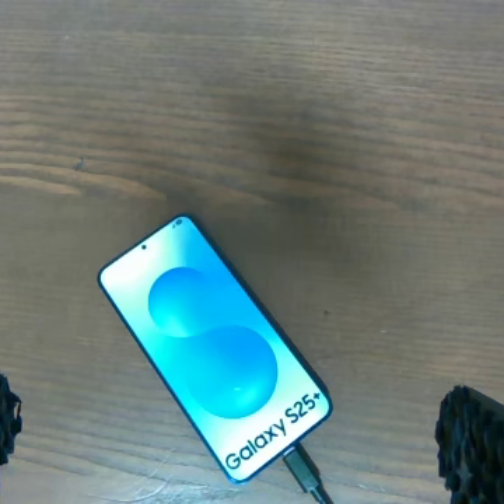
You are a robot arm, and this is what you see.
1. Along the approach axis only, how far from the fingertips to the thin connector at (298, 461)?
~4.4 inches
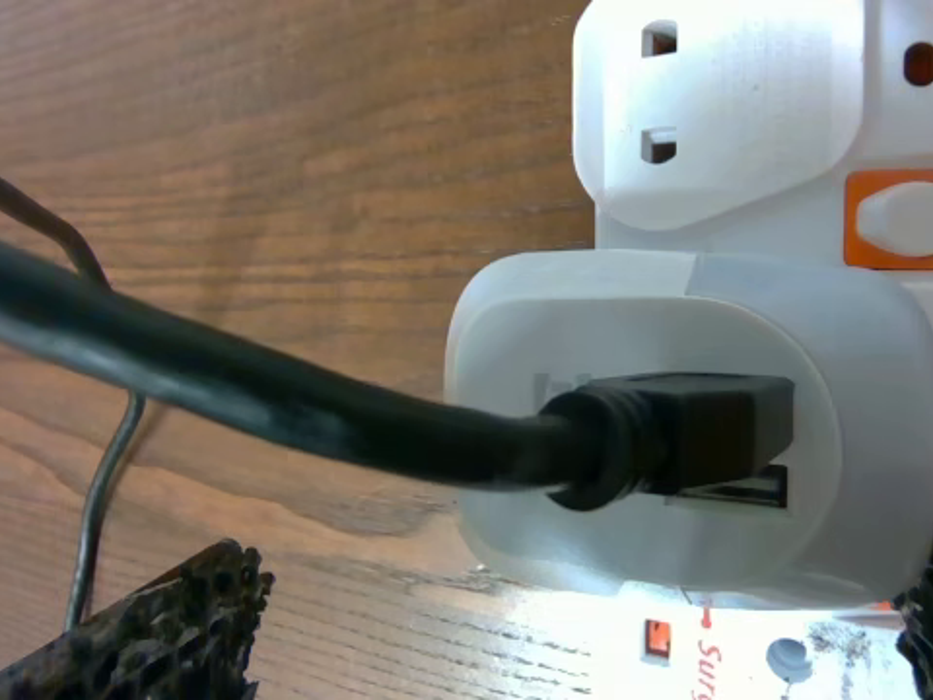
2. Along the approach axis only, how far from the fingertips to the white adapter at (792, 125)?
~1.3 inches
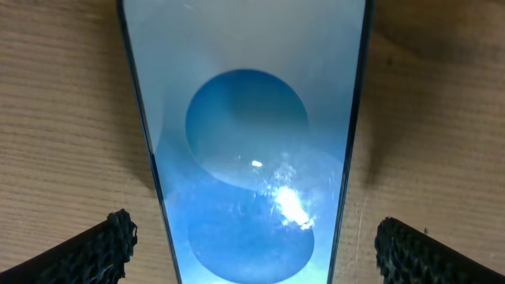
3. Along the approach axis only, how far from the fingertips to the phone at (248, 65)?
~0.5 inches
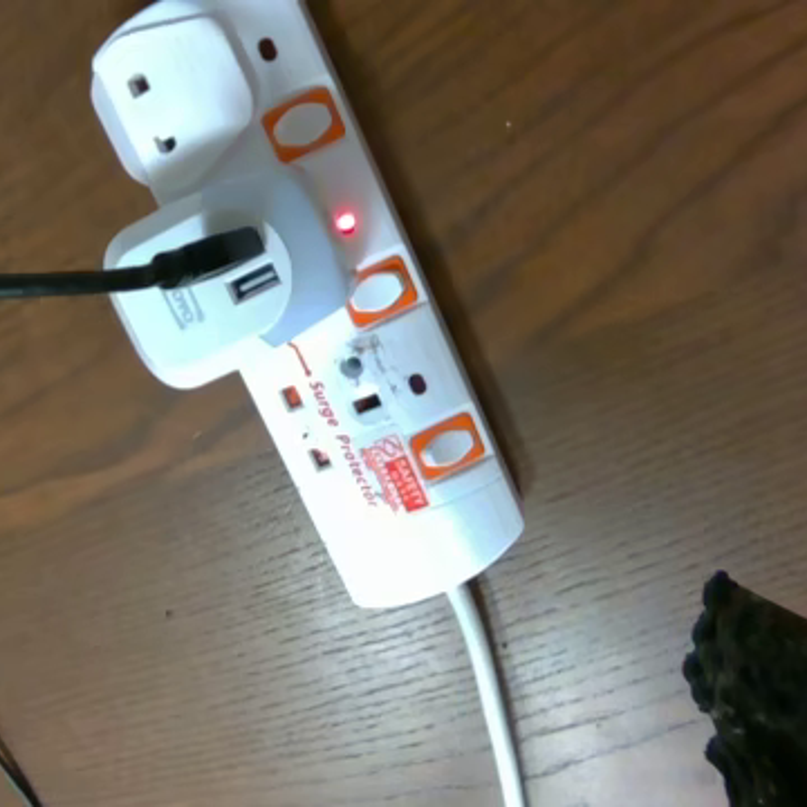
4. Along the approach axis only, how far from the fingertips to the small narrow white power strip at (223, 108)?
~6.2 inches
